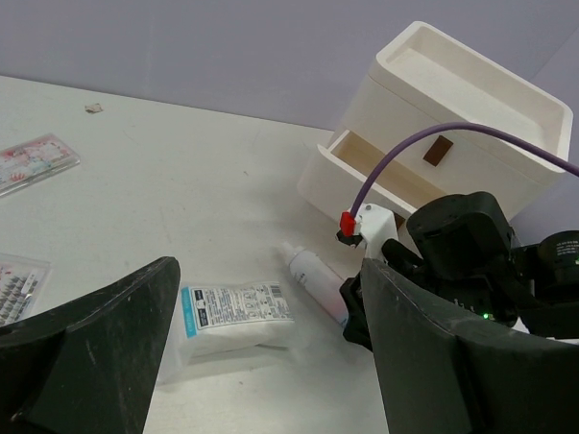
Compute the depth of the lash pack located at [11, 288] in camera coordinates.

14.8 in

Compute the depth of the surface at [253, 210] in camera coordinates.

22.9 in

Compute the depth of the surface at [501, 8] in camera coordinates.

28.1 in

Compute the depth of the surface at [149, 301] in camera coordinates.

4.6 in

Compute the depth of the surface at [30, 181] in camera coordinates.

18.4 in

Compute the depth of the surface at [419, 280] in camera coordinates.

13.8 in

